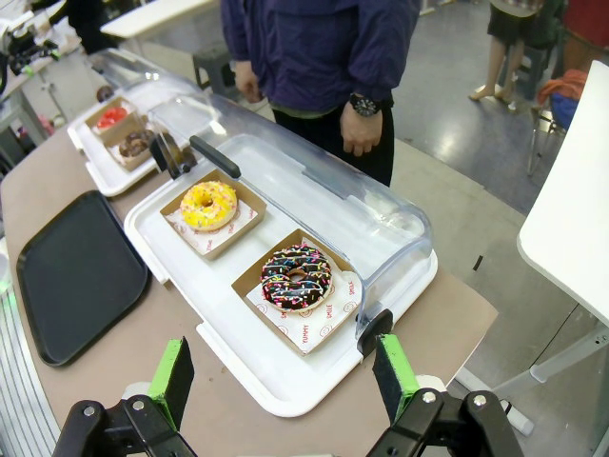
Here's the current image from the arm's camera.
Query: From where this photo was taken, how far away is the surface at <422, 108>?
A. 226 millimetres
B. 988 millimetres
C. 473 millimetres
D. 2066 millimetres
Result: D
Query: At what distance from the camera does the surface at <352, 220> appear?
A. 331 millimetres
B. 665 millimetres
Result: A
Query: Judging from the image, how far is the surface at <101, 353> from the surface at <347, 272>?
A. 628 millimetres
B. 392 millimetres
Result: B
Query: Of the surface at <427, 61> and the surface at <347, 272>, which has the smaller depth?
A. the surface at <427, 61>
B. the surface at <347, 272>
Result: B
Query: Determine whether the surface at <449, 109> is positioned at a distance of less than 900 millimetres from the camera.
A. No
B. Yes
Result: A
